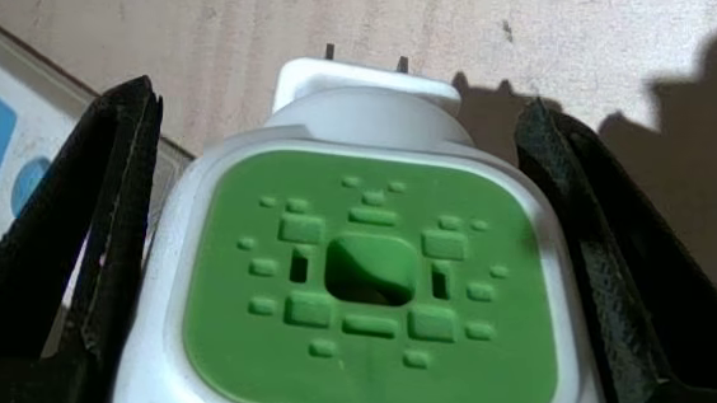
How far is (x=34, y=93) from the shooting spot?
25.1 centimetres

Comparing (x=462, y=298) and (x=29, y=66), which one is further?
(x=29, y=66)

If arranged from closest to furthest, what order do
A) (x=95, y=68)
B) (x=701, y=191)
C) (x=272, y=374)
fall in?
(x=272, y=374) → (x=701, y=191) → (x=95, y=68)

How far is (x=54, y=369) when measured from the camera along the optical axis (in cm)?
7.2

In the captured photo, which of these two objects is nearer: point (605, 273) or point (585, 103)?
point (605, 273)

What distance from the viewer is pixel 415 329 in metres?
0.079

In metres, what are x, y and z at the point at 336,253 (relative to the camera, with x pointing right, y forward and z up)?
(-0.003, 0.085, -0.005)

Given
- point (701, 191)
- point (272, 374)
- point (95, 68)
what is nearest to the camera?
point (272, 374)

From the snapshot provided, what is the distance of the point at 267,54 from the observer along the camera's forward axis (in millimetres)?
237

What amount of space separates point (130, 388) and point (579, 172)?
61 mm

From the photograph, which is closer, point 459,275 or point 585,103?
point 459,275

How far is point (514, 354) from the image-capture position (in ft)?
0.257

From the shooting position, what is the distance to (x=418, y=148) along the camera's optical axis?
0.327ft

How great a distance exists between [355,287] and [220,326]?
0.016m

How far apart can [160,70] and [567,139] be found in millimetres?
172

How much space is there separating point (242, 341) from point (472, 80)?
0.151 meters

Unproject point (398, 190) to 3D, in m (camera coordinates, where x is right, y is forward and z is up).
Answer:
(0.004, 0.090, 0.001)

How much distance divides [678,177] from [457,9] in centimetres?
6.7

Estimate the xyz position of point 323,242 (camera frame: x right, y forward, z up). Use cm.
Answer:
(-0.4, 8.4, -0.4)

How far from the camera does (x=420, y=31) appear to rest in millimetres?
218

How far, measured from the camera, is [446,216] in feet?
0.289

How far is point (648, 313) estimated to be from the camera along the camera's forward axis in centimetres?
9.3
